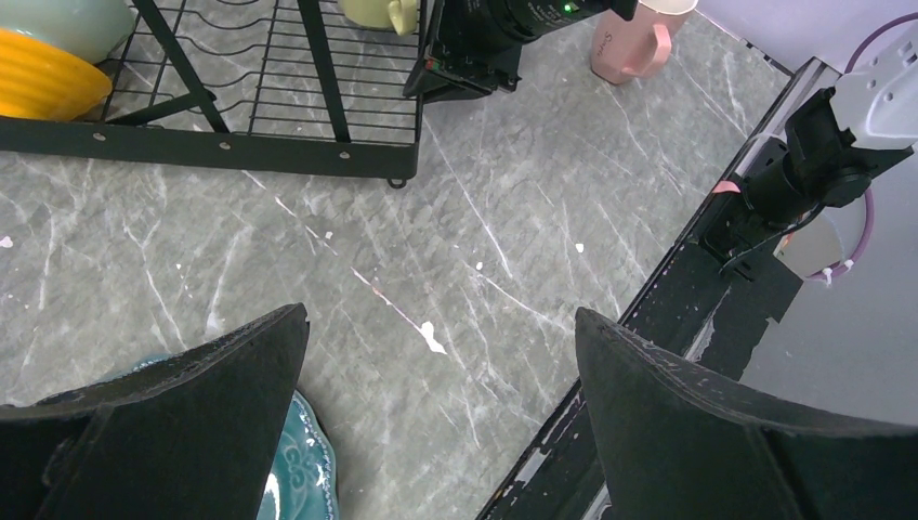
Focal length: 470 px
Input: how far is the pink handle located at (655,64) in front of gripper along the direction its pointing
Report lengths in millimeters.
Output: 375 mm ahead.
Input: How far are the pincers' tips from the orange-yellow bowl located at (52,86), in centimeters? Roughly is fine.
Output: Around 40 cm, I'd say.
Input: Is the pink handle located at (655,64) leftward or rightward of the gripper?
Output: I'd say right.
